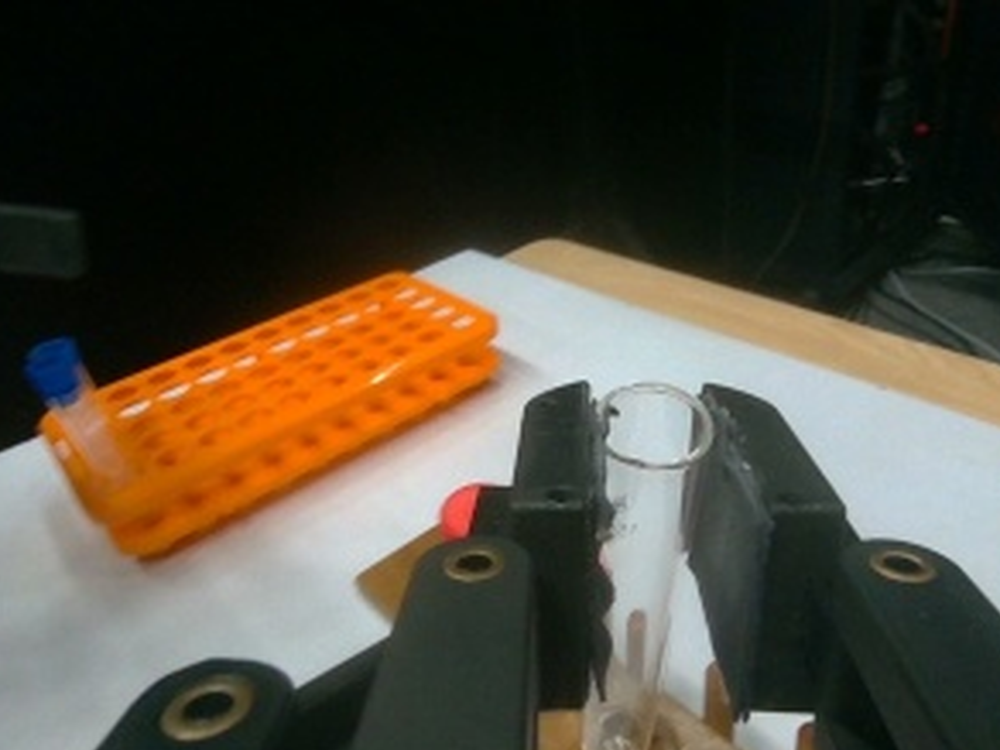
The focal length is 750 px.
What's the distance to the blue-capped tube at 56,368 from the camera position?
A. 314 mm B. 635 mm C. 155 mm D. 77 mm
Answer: A.
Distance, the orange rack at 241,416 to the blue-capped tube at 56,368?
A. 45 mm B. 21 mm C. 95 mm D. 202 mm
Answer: C.
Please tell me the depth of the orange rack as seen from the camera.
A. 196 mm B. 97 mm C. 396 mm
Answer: C.
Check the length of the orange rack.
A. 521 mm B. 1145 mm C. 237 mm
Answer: C.
